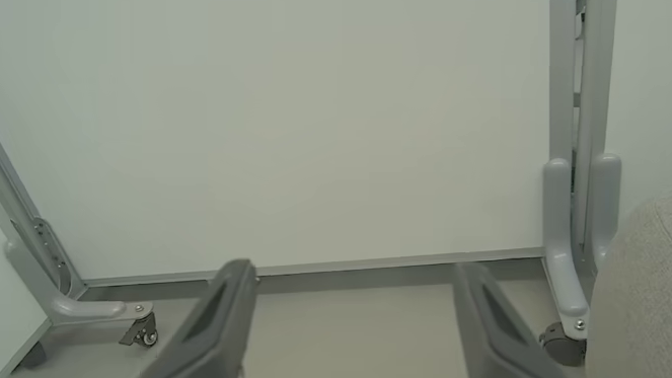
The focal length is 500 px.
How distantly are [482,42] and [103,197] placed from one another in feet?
2.350

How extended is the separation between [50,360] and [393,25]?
0.898m

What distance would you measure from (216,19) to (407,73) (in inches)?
11.50

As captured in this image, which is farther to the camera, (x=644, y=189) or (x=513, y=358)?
(x=644, y=189)

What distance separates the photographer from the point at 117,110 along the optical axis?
850 millimetres

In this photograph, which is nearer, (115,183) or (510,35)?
(510,35)

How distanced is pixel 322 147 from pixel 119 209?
0.427m

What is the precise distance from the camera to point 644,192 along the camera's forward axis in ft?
2.456

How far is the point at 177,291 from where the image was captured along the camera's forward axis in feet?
3.455

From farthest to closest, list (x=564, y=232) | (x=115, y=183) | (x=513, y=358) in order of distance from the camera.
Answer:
1. (x=115, y=183)
2. (x=564, y=232)
3. (x=513, y=358)

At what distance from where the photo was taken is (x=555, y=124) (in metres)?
0.732

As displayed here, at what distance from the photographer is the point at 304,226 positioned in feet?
2.915

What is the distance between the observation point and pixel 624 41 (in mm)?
667

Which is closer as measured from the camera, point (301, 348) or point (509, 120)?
point (509, 120)

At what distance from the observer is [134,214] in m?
0.943

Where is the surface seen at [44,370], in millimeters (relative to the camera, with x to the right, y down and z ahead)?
(-569, 354, 932)

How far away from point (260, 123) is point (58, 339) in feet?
2.166

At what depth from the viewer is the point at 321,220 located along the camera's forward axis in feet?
2.874

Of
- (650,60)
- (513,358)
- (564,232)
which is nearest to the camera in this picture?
(513,358)

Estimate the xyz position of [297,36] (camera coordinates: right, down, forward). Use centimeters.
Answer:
(-5.5, -21.9, 74.3)

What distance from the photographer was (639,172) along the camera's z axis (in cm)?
73.8

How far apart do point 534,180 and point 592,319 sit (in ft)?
0.992

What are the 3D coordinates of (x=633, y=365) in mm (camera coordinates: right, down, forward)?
(237, 140, 380)
